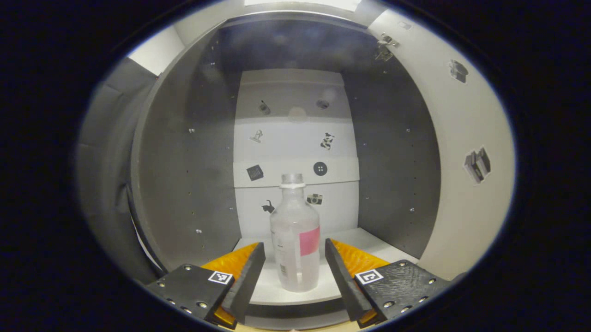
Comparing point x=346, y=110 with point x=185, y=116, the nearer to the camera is point x=185, y=116.
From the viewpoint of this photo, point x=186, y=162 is 162 mm away.
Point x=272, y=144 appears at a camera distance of 412 mm.
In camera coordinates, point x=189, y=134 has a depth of 165 mm.
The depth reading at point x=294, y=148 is 416 mm.
